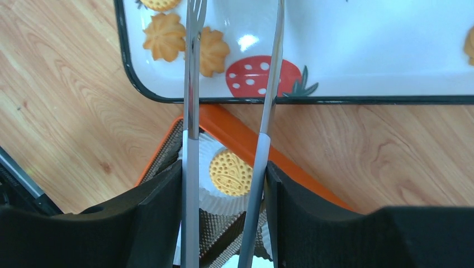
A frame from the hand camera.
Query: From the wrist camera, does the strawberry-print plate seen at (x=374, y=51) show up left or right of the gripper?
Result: Right.
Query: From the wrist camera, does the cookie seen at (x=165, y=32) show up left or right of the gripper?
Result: Left.
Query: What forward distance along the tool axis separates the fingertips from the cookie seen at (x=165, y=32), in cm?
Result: 13.1 cm.
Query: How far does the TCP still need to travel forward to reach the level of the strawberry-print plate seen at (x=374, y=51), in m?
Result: 0.089 m.
